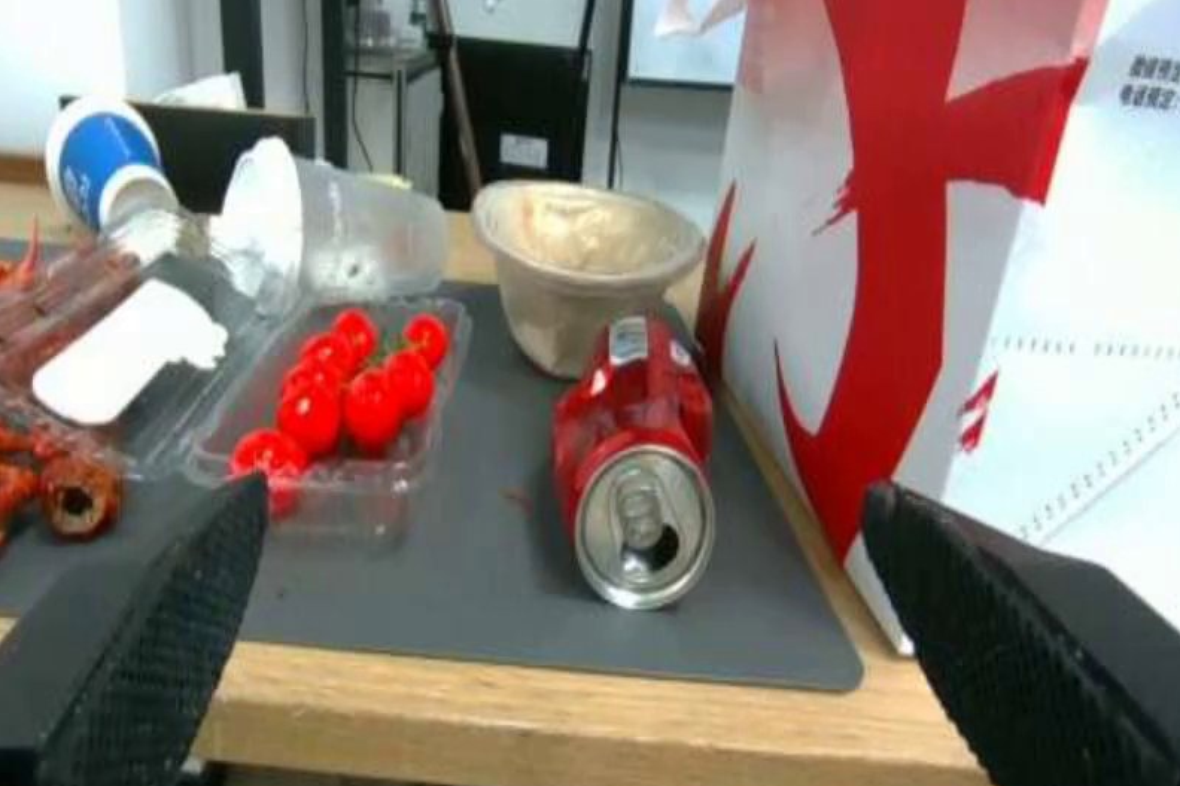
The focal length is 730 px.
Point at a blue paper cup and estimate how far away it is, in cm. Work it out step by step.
Pixel: (103, 152)
Edges: (48, 179), (155, 142)
Span in pixels = sqrt((155 - 48)^2 + (179 - 142)^2) = 113 px
Real span: about 9.3 cm
Distance = focal length * real span / span in pixels = 730 * 9.3 / 113 = 60.1 cm
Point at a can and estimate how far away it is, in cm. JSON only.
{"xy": [633, 423], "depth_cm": 27.5}
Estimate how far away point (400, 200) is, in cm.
53.3
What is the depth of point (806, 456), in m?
0.339
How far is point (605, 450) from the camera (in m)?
0.272
